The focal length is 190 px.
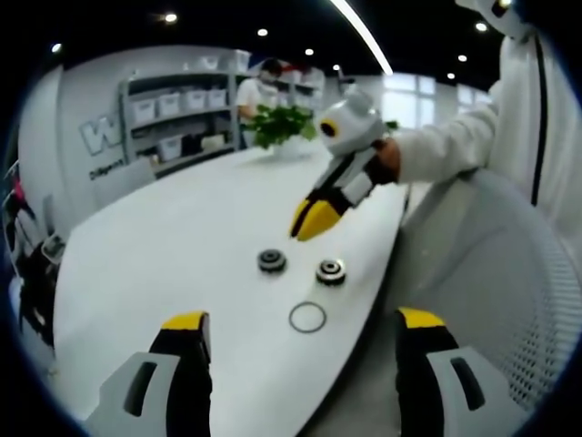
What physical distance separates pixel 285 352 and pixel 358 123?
0.263 meters

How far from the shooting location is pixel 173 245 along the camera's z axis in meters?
0.350

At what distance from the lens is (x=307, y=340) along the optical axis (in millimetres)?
186

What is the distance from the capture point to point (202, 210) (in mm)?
486

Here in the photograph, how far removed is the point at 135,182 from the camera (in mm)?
865

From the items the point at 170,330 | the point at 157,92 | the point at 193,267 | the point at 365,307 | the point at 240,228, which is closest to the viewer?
the point at 170,330

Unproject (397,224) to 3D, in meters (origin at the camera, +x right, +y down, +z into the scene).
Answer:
(0.217, 0.001, 0.382)

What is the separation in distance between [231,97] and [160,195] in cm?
204.6

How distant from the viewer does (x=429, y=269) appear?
212 mm

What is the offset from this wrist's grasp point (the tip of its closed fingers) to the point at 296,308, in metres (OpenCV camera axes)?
(-0.006, 0.047, 0.111)

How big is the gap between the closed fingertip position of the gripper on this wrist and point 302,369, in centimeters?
9.9

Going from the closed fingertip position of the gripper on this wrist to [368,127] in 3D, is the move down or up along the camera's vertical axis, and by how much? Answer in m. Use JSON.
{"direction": "up", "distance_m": 0.167}

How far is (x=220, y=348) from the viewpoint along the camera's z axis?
17.5cm

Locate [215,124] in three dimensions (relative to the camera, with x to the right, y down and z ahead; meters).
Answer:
(-1.302, -1.564, 2.550)

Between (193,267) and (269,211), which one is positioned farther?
(269,211)

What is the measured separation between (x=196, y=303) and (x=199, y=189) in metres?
0.535

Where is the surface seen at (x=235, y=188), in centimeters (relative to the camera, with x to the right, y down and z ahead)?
(-20.7, -11.7, 61.5)

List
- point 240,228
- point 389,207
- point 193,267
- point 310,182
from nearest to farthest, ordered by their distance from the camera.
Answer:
point 193,267 → point 240,228 → point 389,207 → point 310,182

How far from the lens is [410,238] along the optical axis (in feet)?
1.038

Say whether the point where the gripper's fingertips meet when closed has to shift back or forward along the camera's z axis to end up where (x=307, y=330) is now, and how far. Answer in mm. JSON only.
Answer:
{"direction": "forward", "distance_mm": 82}

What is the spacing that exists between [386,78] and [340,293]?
543.4 centimetres

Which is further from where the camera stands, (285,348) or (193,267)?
(193,267)

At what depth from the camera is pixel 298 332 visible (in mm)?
196

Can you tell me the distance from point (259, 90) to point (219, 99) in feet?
2.604

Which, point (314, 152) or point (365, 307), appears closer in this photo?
point (365, 307)

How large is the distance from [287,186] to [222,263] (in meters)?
0.368

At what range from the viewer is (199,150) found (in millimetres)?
2091
